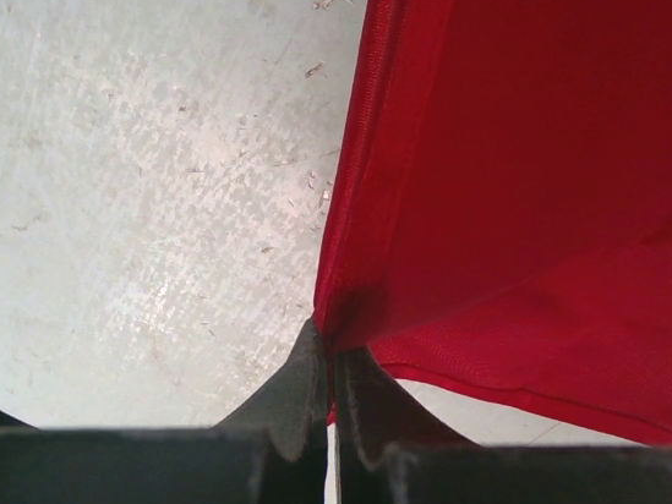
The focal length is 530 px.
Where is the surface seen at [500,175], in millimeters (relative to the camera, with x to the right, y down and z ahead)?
(49, -23, 158)

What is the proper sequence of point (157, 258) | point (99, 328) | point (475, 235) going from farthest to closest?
1. point (99, 328)
2. point (157, 258)
3. point (475, 235)

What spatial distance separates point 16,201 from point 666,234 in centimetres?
21.7

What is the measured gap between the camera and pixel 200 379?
22.1cm

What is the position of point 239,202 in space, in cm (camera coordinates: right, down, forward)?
(-3.2, -1.6, 17.5)

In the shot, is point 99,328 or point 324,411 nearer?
point 324,411

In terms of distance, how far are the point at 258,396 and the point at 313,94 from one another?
9.6cm

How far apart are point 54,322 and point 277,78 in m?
0.140

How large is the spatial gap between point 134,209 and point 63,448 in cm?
16.1

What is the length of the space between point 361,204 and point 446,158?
0.096 feet

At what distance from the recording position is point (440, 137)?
0.155m

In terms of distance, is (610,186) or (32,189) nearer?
(610,186)

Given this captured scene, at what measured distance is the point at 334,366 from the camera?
4.15 inches

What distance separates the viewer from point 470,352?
19.4cm

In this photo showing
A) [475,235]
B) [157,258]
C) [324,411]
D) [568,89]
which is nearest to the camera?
[324,411]

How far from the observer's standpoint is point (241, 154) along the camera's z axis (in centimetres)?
16.7

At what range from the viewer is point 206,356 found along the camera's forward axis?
0.214m

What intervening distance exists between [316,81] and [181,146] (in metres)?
0.048

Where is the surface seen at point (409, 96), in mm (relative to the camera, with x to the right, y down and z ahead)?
(21, -44, 150)

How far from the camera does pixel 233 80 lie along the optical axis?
0.508 feet

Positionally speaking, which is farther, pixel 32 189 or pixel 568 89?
pixel 32 189

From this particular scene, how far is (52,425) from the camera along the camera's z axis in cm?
25.1

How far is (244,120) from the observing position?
0.528 ft
